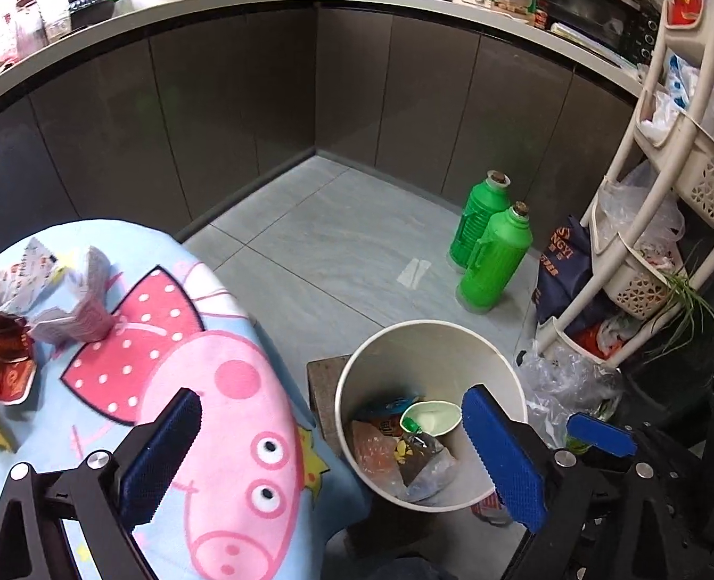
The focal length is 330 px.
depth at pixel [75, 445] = 138 millimeters
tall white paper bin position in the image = [484, 366]
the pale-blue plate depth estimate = not in frame
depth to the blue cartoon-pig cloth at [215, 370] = 188 millimeters
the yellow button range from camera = no yellow button visible
